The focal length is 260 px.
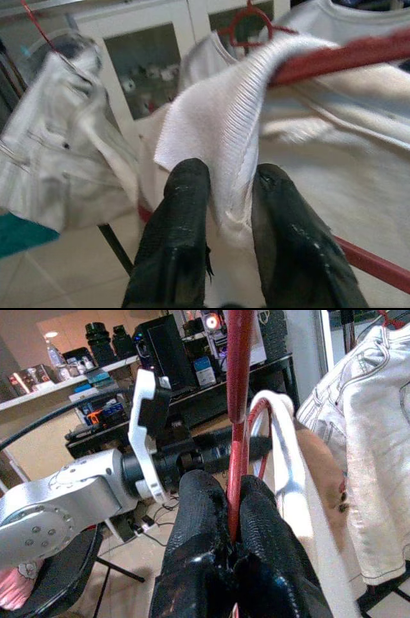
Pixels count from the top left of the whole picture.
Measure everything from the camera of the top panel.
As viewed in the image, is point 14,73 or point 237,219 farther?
point 14,73

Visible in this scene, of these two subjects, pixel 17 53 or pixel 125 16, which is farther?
pixel 125 16

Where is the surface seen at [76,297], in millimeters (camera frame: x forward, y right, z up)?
(948, -479, -531)

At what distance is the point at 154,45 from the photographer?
90.0 centimetres

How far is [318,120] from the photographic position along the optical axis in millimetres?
89

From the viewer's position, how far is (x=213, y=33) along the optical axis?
0.497 metres

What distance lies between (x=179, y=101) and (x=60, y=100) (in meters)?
0.304

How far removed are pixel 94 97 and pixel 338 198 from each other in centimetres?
36.2

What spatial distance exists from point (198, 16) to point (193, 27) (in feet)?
0.123

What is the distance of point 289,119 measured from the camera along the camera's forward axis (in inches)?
3.61

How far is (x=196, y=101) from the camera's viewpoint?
0.333 feet

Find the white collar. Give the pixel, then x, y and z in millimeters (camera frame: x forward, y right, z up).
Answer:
(221, 122), at (84, 5, 10)

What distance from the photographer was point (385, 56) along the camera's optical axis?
0.060m

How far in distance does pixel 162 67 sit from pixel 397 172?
989mm

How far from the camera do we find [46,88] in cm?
36.2

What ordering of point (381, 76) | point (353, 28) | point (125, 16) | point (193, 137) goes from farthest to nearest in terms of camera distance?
1. point (125, 16)
2. point (353, 28)
3. point (193, 137)
4. point (381, 76)

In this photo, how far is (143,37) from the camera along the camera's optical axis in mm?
871

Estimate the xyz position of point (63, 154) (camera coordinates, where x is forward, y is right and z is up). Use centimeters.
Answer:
(36.8, -20.5, -0.1)
